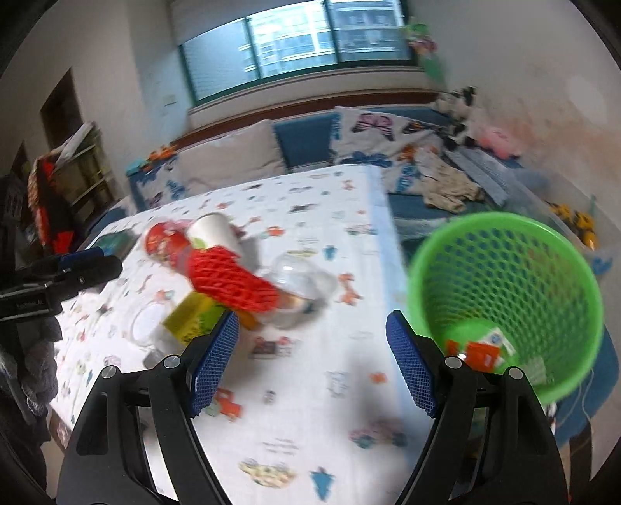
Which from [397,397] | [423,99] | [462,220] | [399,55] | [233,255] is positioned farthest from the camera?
[399,55]

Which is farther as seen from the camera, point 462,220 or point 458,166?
point 458,166

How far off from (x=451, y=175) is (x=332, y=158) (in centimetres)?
59.6

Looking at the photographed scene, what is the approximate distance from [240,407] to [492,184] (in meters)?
1.054

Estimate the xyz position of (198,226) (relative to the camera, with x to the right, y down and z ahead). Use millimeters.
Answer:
(-160, -37, 315)

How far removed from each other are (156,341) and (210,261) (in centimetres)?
11.1

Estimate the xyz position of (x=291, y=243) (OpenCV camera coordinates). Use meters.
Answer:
(-0.029, -0.014, 0.378)

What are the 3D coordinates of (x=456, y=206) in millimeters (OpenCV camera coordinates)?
(584, -182, 821)

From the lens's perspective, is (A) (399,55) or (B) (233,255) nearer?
(B) (233,255)

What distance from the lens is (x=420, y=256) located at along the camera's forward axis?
0.263m

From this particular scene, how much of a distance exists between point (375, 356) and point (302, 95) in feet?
6.409

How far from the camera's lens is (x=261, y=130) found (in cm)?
112.6

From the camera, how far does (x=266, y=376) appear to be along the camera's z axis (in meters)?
0.217

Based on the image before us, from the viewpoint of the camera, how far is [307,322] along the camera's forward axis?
260mm

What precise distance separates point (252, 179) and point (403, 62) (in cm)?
166.0

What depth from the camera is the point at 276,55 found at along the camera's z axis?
152.0 centimetres

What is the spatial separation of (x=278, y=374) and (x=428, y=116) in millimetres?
1390

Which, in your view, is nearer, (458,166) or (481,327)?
(481,327)

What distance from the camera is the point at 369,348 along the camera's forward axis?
0.722ft

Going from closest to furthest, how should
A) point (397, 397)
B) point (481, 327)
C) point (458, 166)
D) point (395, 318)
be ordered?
point (395, 318), point (397, 397), point (481, 327), point (458, 166)

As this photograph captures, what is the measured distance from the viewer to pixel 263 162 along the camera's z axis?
3.839 feet

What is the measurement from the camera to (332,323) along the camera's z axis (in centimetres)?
25.3

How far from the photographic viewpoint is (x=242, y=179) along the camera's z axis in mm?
1182
